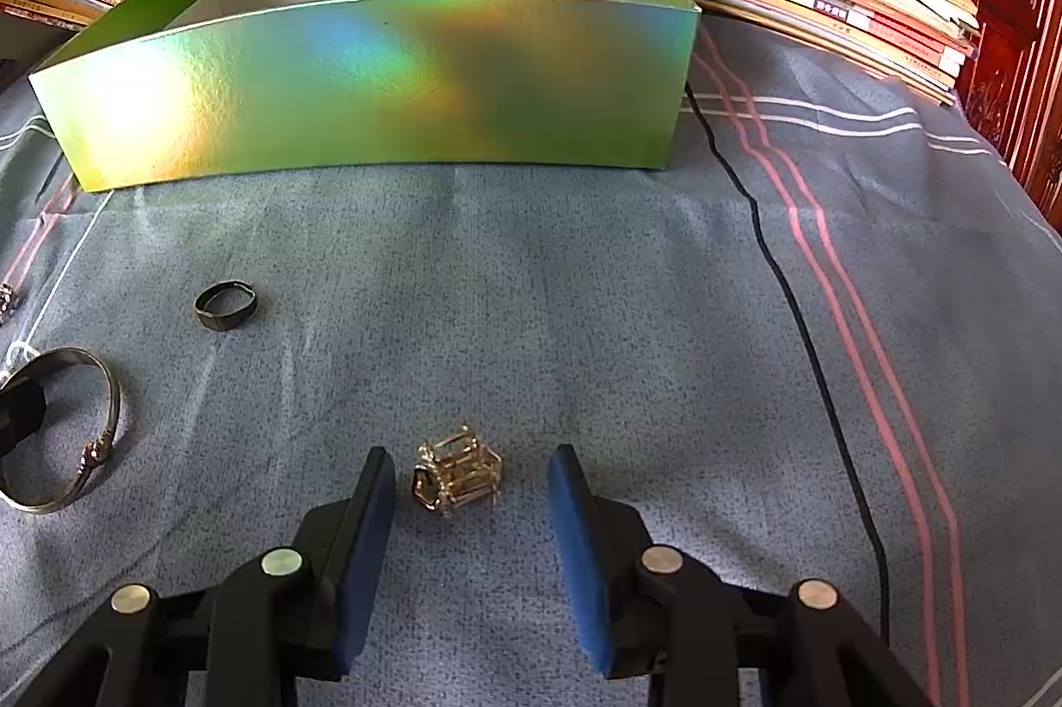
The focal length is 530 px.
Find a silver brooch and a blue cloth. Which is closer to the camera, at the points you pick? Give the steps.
Silver brooch: pixel (456, 472), depth: about 12.1 cm
Blue cloth: pixel (604, 313), depth: about 16.1 cm
Compare the depths: 12.1 < 16.1
Answer: silver brooch
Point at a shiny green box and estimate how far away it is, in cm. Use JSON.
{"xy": [241, 60], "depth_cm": 16.2}
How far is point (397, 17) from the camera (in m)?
0.153
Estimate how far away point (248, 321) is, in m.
0.161
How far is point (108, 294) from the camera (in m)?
0.170
